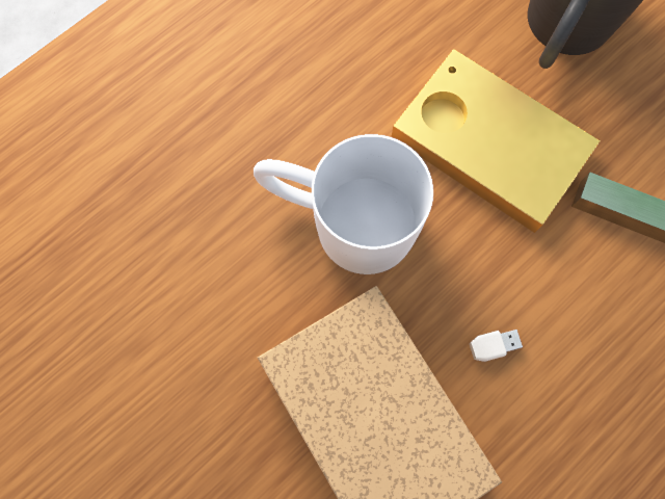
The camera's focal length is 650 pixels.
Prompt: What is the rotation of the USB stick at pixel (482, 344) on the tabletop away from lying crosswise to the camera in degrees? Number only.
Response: 15

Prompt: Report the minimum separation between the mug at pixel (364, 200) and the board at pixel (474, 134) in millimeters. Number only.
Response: 31

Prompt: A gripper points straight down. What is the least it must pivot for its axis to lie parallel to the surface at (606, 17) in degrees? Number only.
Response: 4

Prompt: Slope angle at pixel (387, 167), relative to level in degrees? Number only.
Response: 88

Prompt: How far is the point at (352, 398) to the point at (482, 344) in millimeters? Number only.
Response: 98

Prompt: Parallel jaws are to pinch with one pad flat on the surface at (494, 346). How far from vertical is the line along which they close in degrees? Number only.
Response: 0

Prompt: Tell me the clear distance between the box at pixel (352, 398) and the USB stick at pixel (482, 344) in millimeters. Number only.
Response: 35

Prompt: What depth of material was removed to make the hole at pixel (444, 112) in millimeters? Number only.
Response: 11

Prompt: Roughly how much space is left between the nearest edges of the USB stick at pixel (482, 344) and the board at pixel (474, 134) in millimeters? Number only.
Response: 70

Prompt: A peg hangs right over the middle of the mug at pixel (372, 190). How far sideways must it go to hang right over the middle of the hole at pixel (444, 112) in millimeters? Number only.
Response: 94

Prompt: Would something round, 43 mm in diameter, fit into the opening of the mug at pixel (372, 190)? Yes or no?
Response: Yes

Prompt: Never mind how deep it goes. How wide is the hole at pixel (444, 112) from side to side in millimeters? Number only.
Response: 32

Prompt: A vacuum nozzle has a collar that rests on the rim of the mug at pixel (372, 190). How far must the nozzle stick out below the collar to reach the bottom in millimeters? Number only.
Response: 63

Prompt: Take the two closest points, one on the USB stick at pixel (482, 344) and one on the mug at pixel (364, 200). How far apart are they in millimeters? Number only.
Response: 70

